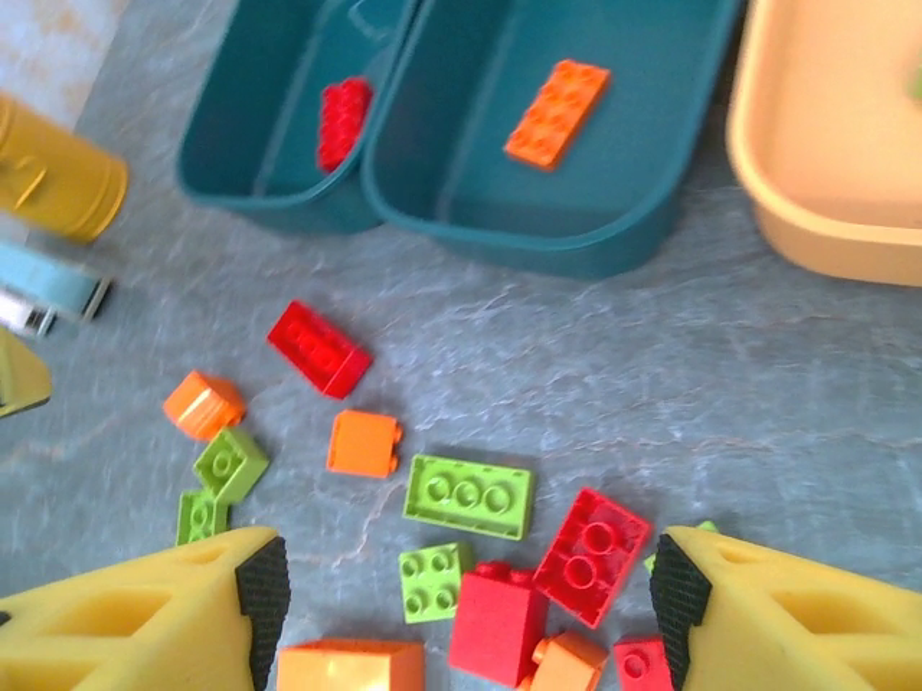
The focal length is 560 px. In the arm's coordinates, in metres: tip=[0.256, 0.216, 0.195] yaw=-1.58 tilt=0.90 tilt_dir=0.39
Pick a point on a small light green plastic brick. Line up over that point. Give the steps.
Small light green plastic brick: at (479, 497)
Where the gripper would land: (640, 548)
Offset right in the picture: about -0.076 m
Offset up in the picture: about 0.023 m
Picture right, in the arm's axes = (cos(yaw), sin(yaw)) = (cos(-1.58), sin(-1.58)) = (-0.009, -1.000)
Picture up, in the arm's axes = (-sin(yaw), cos(yaw)) = (1.000, -0.009)
Move = offset right * picture right + offset up * picture up = -0.076 * (-0.009, -1.000) + 0.023 * (1.000, -0.009) = (0.024, 0.076) m
Target = tip + move = (0.256, 0.216) + (0.024, 0.076) = (0.280, 0.292) m
Length of the move = sqrt(0.024^2 + 0.076^2) = 0.080 m
Lined up before the move (within 0.02 m)? 0.080 >= 0.02, so no
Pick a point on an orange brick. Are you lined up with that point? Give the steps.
Orange brick: at (565, 101)
Where the gripper would land: (640, 548)
Offset right in the picture: about -0.015 m
Offset up in the picture: about 0.235 m
Picture right, in the arm's axes = (cos(yaw), sin(yaw)) = (cos(-1.58), sin(-1.58)) = (-0.009, -1.000)
Picture up, in the arm's axes = (-sin(yaw), cos(yaw)) = (1.000, -0.009)
Move = offset right * picture right + offset up * picture up = -0.015 * (-0.009, -1.000) + 0.235 * (1.000, -0.009) = (0.235, 0.013) m
Target = tip + move = (0.256, 0.216) + (0.235, 0.013) = (0.491, 0.229) m
Length of the move = sqrt(0.235^2 + 0.013^2) = 0.235 m
Lined up (within 0.02 m)? 0.235 >= 0.02, so no
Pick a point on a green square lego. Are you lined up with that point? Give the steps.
Green square lego: at (232, 464)
Where the gripper would land: (640, 548)
Offset right in the picture: about -0.232 m
Offset up in the picture: about 0.048 m
Picture right, in the arm's axes = (cos(yaw), sin(yaw)) = (cos(-1.58), sin(-1.58)) = (-0.009, -1.000)
Picture up, in the arm's axes = (-sin(yaw), cos(yaw)) = (1.000, -0.009)
Move = offset right * picture right + offset up * picture up = -0.232 * (-0.009, -1.000) + 0.048 * (1.000, -0.009) = (0.050, 0.232) m
Target = tip + move = (0.256, 0.216) + (0.050, 0.232) = (0.306, 0.448) m
Length of the move = sqrt(0.050^2 + 0.232^2) = 0.237 m
Lined up (within 0.02 m)? 0.237 >= 0.02, so no
